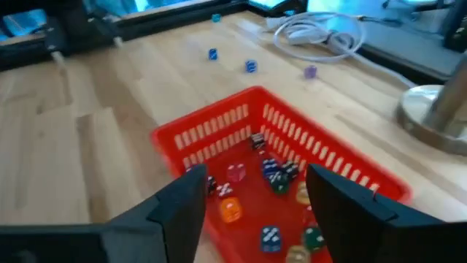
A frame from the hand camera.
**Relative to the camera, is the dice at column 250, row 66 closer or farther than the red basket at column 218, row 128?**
Farther.

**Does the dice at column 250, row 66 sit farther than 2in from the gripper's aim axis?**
No.

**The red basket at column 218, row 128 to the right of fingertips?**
No.

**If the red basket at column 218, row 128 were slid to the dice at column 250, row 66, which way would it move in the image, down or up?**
Up.

